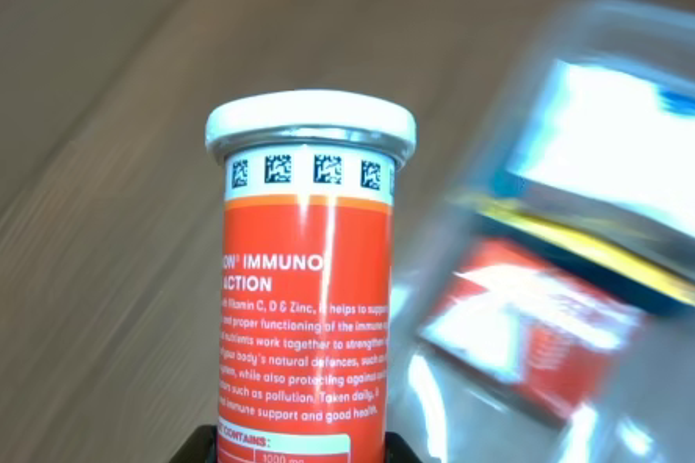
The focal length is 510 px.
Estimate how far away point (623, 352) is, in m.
0.29
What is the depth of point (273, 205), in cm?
8.0
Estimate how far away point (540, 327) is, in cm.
26.9
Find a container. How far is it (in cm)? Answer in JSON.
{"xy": [313, 147], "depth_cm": 7.9}
